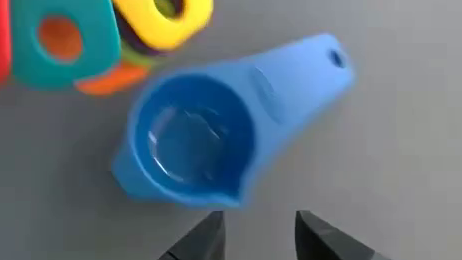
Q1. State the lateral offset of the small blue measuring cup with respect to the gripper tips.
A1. Left 0.026 meters.

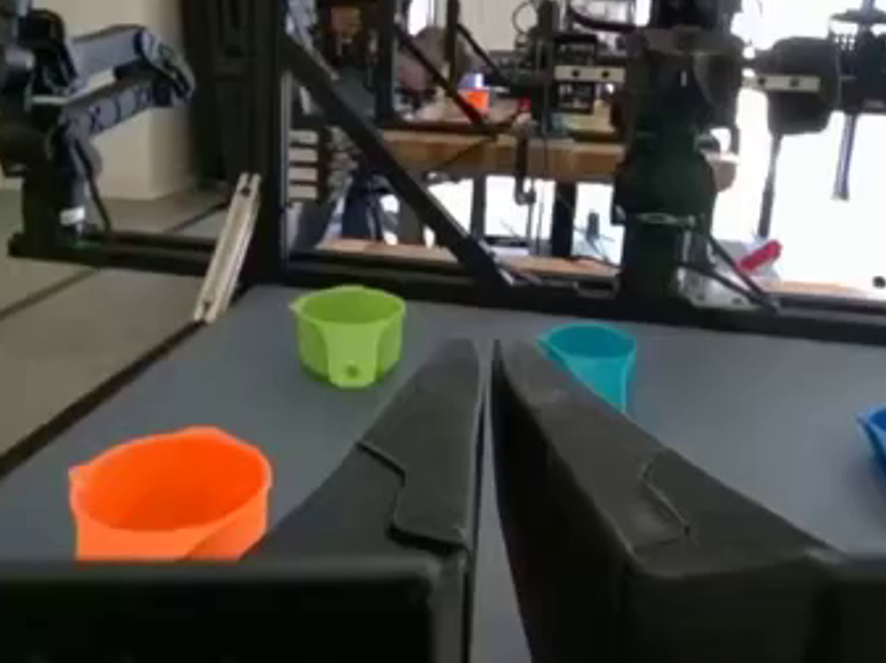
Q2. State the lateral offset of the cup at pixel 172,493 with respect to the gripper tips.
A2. Left 0.129 meters.

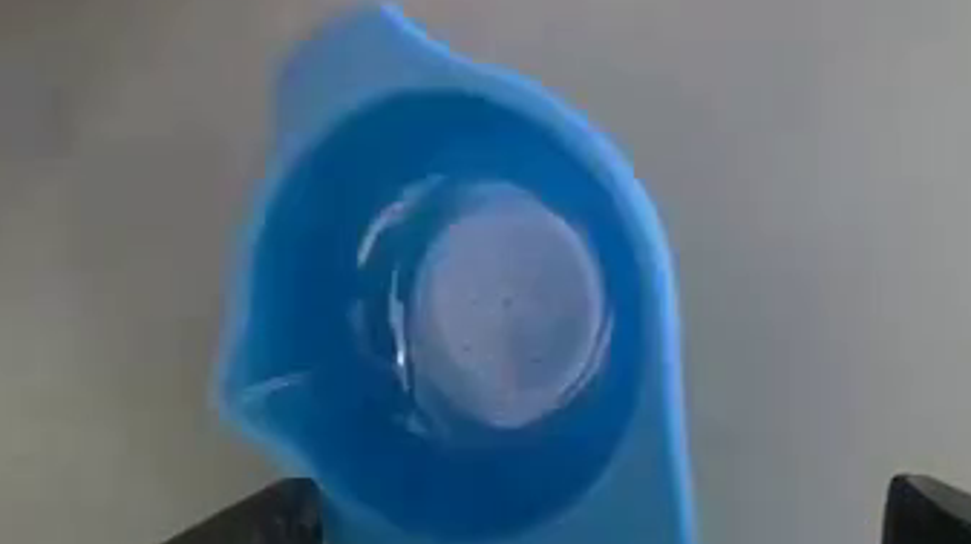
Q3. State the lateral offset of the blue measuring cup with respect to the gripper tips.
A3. Left 0.023 meters.

